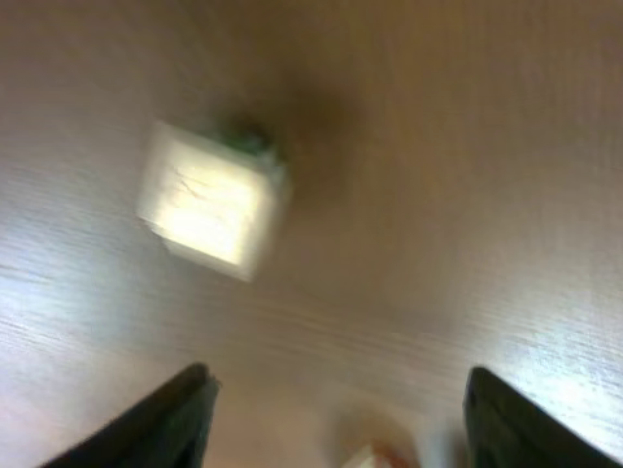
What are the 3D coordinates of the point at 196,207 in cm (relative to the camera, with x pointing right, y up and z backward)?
(-3.3, 0.8, -12.4)

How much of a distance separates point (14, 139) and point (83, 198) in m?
0.031

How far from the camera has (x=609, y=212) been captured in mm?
137

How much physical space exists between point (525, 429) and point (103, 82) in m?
0.158

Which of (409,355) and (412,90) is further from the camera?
(409,355)

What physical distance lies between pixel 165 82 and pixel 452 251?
0.116 metres

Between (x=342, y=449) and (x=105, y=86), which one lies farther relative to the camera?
(x=342, y=449)

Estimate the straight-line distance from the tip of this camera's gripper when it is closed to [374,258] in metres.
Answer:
0.068

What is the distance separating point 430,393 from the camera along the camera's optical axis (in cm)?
17.2

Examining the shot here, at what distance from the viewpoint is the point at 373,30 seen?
0.130 m

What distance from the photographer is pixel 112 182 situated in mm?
161

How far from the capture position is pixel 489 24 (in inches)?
4.90

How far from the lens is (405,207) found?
14.7 centimetres

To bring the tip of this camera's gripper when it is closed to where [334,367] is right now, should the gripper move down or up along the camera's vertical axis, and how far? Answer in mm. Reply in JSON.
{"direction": "down", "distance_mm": 21}

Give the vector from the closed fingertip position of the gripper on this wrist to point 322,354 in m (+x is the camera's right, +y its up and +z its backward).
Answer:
(-0.001, -0.015, -0.078)

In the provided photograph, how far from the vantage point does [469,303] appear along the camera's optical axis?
6.14 inches

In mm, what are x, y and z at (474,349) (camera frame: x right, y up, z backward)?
(64, -45, -162)

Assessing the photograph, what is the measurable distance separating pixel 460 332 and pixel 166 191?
11.7 cm

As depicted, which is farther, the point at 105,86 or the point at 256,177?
the point at 105,86

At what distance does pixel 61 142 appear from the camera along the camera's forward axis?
15.8 cm

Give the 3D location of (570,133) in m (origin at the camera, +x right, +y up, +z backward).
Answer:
(0.084, 0.033, -0.131)

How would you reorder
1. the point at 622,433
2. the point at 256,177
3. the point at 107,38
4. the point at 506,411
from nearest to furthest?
the point at 506,411, the point at 256,177, the point at 107,38, the point at 622,433

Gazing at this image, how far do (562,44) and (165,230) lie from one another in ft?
0.436

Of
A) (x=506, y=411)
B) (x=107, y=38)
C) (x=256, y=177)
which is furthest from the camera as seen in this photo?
(x=107, y=38)

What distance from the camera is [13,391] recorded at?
0.205 meters

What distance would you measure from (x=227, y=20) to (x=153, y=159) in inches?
2.16

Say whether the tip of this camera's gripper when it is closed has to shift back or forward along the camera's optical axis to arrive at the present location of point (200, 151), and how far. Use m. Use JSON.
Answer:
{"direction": "forward", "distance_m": 0.024}
